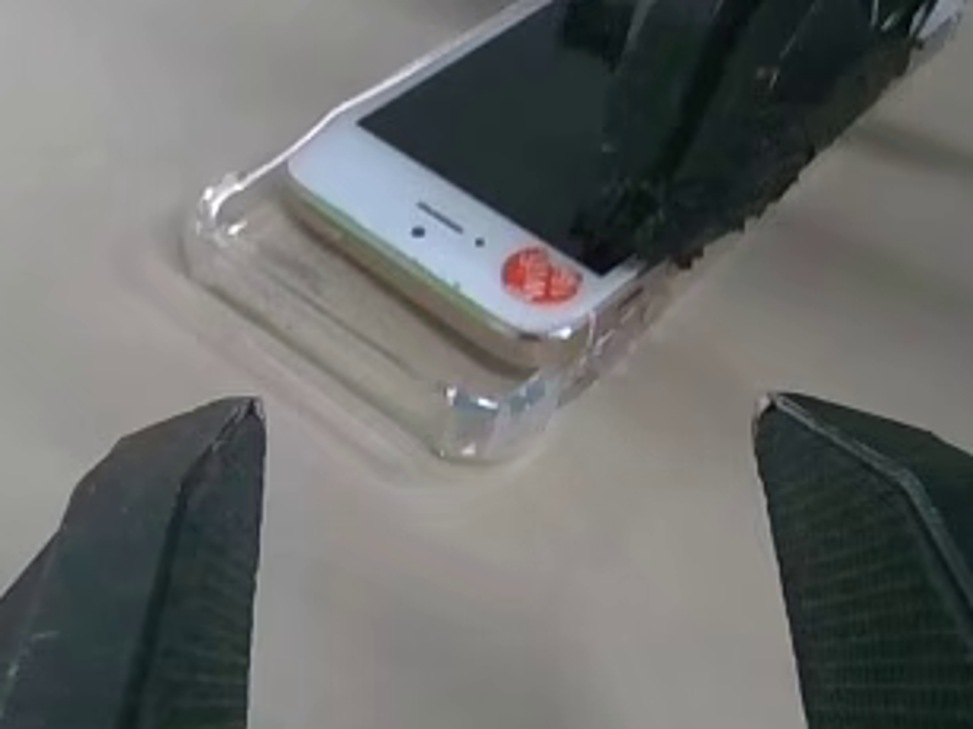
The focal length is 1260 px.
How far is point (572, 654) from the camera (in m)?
0.146
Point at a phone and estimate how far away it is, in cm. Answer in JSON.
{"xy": [451, 175], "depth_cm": 17.8}
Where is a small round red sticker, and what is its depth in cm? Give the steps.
Pixel: (537, 277)
Edges: (508, 257), (571, 299)
Apparent size = sqrt((571 - 508)^2 + (299 - 257)^2) = 76 px
Actual size ≈ 1.0 cm
Depth = focal length * actual size / apparent size = 1260 * 1.0 / 76 = 16.6 cm
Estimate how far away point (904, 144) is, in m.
0.214
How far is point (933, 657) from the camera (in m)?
0.071
